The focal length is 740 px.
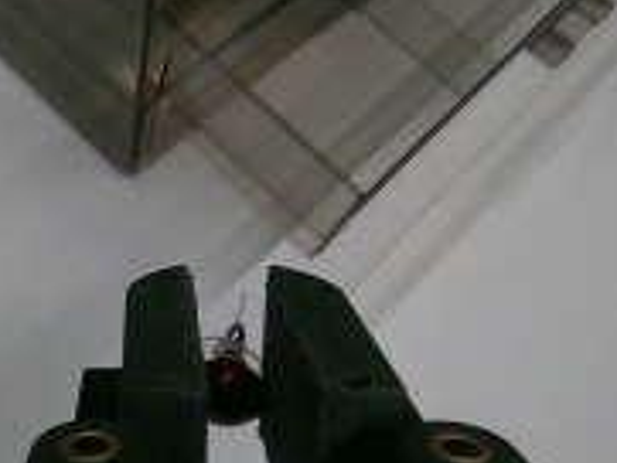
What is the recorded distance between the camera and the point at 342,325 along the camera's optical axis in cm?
9.3

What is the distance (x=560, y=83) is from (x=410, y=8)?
6.4 cm

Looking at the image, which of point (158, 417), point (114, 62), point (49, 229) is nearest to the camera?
point (158, 417)

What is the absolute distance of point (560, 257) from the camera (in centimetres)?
27.6

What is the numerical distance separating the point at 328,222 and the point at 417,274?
0.073 meters

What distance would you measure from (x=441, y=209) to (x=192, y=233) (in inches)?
3.49

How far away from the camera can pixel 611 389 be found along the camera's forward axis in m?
0.258

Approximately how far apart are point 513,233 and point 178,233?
0.384ft

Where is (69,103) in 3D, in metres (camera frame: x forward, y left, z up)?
(0.232, 0.077, 0.042)

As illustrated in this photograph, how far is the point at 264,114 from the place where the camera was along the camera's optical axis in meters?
0.187

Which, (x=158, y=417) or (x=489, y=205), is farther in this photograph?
(x=489, y=205)

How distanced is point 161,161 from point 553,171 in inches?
5.64

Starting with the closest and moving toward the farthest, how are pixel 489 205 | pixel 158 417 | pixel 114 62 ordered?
pixel 158 417, pixel 114 62, pixel 489 205

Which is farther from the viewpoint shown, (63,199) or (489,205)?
(489,205)

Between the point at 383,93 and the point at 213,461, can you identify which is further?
the point at 383,93

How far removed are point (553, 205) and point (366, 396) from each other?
223 millimetres

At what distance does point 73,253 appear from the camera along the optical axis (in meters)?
0.224

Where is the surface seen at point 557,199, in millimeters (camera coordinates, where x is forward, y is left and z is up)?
(287, -86, 11)

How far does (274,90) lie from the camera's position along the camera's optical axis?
272 millimetres

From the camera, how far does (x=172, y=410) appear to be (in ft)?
0.248

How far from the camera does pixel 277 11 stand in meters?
0.244

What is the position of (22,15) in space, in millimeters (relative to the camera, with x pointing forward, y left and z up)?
(216, 87, 66)

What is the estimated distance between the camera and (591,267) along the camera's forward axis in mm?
277
